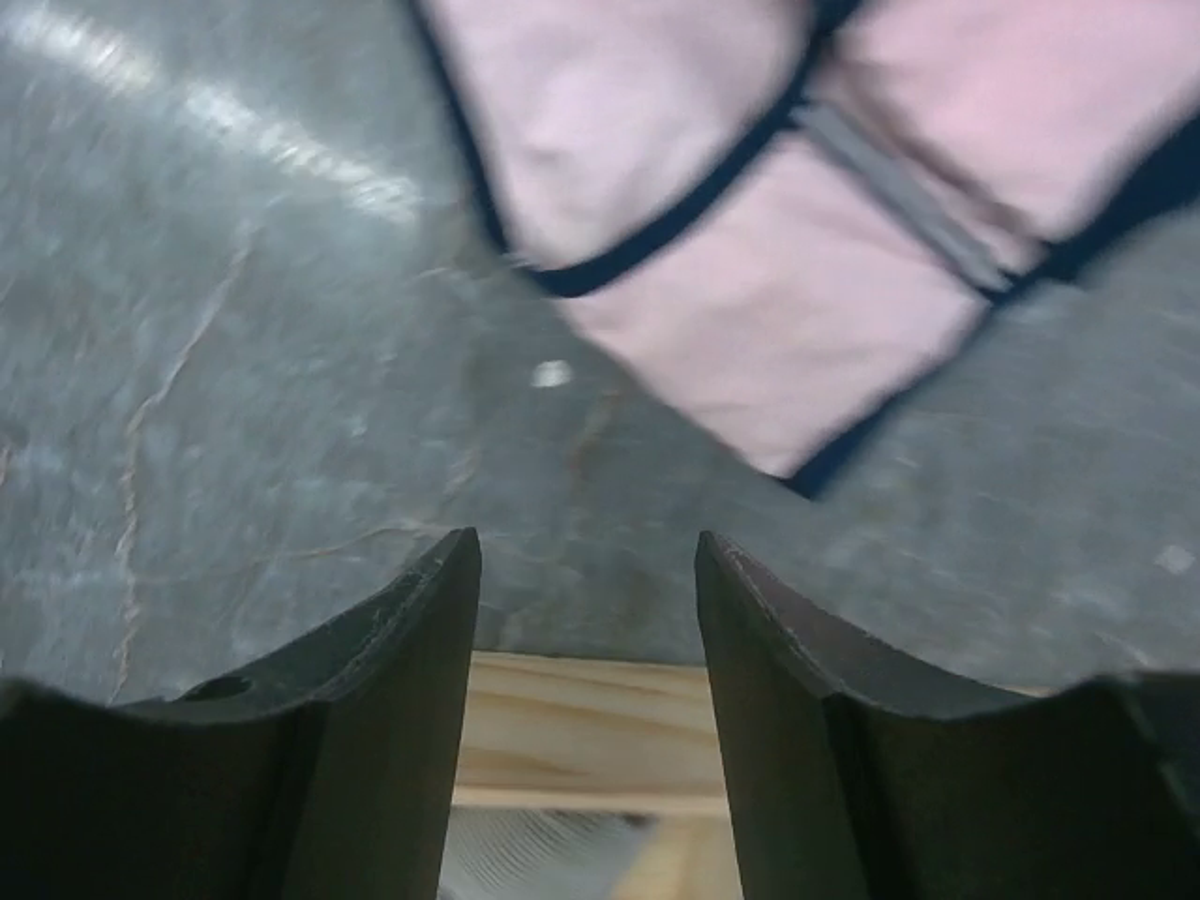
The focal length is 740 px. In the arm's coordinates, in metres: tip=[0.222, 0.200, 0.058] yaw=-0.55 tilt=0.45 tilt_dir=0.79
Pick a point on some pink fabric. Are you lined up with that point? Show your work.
Pink fabric: at (794, 310)
Going straight down, the gripper lands at: (567, 452)
Offset right in the image ~ 0.053 m
Offset up in the image ~ 0.040 m
Image right, in the arm's axes = (cos(yaw), sin(yaw)) = (cos(-0.55), sin(-0.55)) = (0.853, -0.523)
Image up, in the arm's axes = (-sin(yaw), cos(yaw)) = (0.523, 0.853)
Move = offset right * image right + offset up * image up = 0.053 * (0.853, -0.523) + 0.040 * (0.523, 0.853) = (0.066, 0.006) m
Target = tip + move = (0.222, 0.200) + (0.066, 0.006) = (0.288, 0.206) m
Length of the move = sqrt(0.066**2 + 0.006**2) = 0.066 m
Lined up (within 0.02 m)? 0.066 >= 0.02, so no
